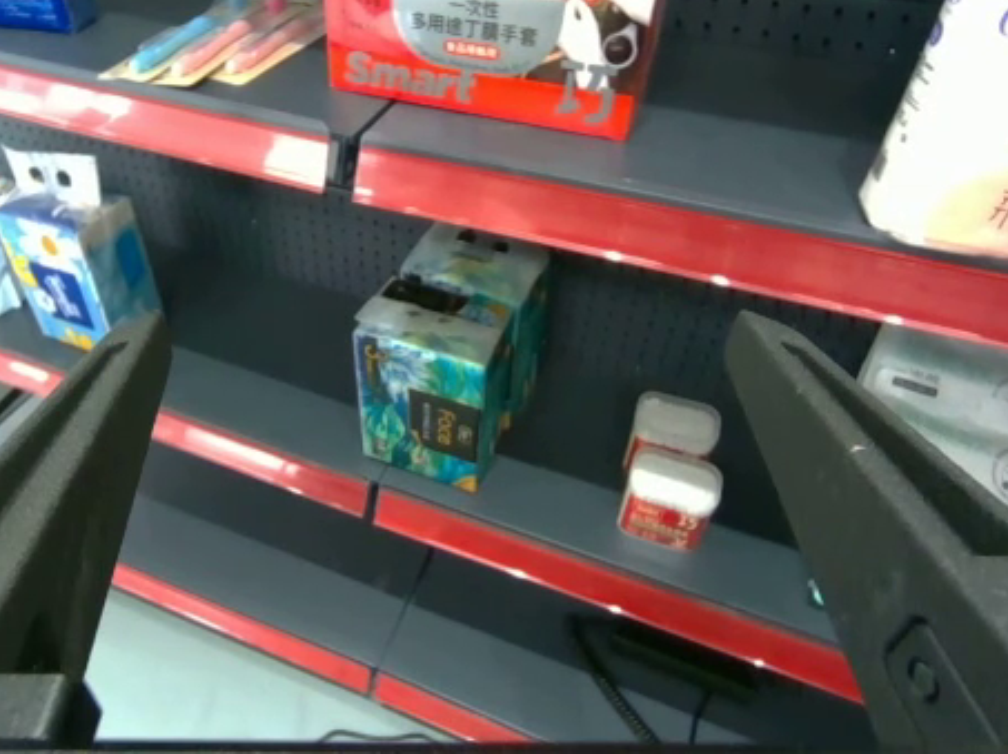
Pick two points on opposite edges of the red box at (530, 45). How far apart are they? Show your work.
Real size ≈ 23.0 cm
Edge pixels: (330, 45), (655, 45)
Apparent size = 655 - 330 = 325 px
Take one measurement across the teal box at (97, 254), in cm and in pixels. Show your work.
Real size ≈ 14.7 cm
Edge pixels: (22, 286), (139, 237)
Apparent size = √((139 - 22)² + (286 - 237)²) = 127 px
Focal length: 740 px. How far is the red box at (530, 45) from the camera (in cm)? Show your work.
Depth = focal length × real size / apparent size = 740 × 23.0 / 325 = 52.4 cm
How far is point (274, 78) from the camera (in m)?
0.574
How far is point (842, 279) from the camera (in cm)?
42.8
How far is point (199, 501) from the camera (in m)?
1.110
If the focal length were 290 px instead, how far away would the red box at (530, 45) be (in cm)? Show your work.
Depth = focal length × real size / apparent size = 290 × 23.0 / 325 = 20.5 cm
